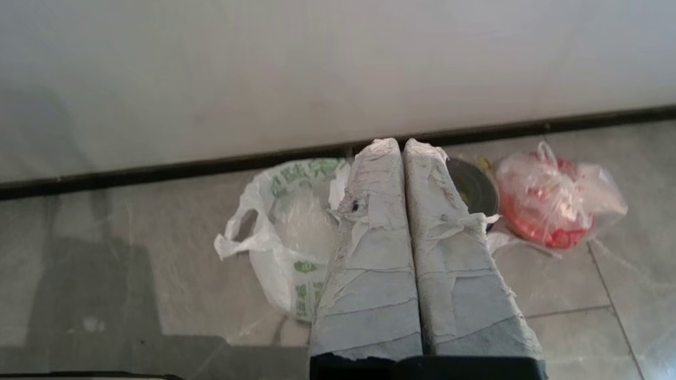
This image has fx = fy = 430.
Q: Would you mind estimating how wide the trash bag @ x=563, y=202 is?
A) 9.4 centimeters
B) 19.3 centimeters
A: B) 19.3 centimeters
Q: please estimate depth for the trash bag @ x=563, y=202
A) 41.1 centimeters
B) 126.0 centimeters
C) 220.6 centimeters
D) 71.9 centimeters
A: D) 71.9 centimeters
